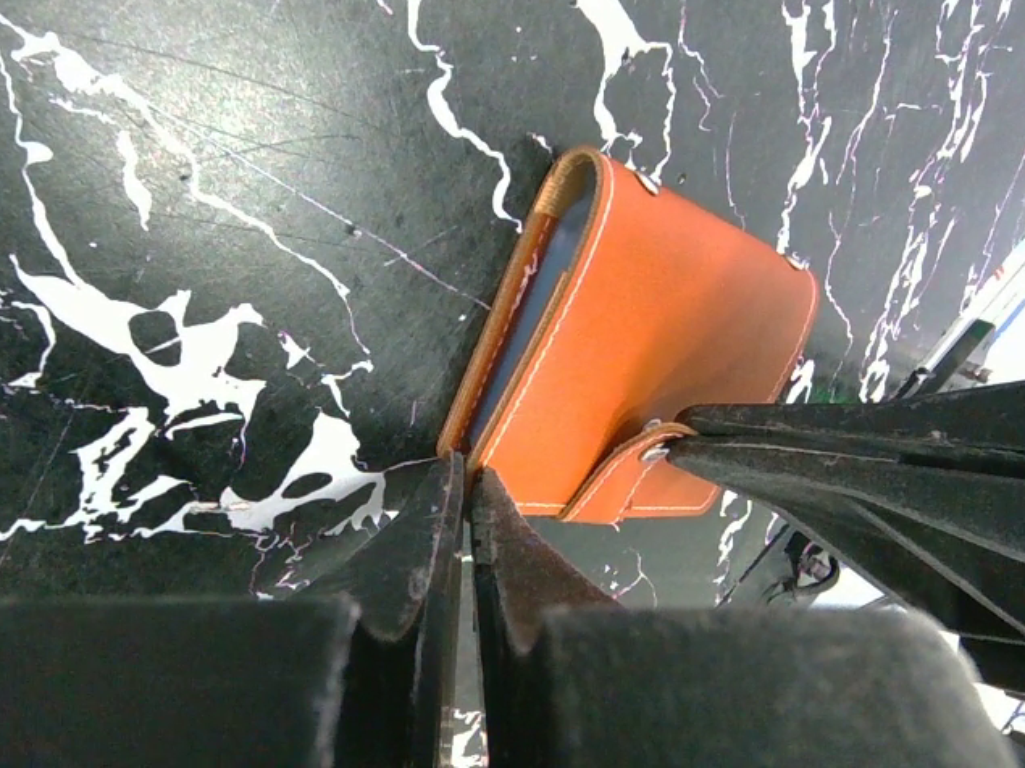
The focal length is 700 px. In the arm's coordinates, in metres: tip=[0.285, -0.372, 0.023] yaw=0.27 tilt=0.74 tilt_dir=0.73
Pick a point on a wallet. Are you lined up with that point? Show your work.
Wallet: pixel (651, 315)
Going straight down, the gripper lands at: (444, 454)
Error right in the image ≈ 0.043 m
Error up in the image ≈ 0.028 m
Image right, in the arm's axes = (cos(yaw), sin(yaw)) = (cos(0.27), sin(0.27)) = (0.964, 0.267)
Image up, in the arm's axes = (-sin(yaw), cos(yaw)) = (-0.267, 0.964)
Move = error right * image right + error up * image up = 0.043 * (0.964, 0.267) + 0.028 * (-0.267, 0.964) = (0.034, 0.038) m
New position = tip + move = (0.285, -0.372) + (0.034, 0.038) = (0.319, -0.334) m
Distance to move = sqrt(0.034^2 + 0.038^2) = 0.051 m
Lined up (within 0.02 m)? 0.051 >= 0.02, so no
